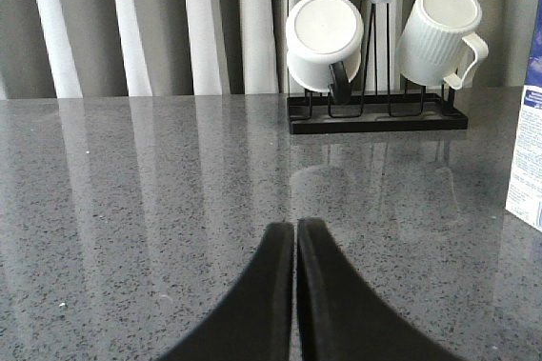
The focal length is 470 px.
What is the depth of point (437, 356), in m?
0.064
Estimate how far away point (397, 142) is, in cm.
55.0
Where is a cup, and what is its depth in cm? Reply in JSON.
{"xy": [439, 34], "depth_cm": 52.1}
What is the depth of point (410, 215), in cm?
38.6
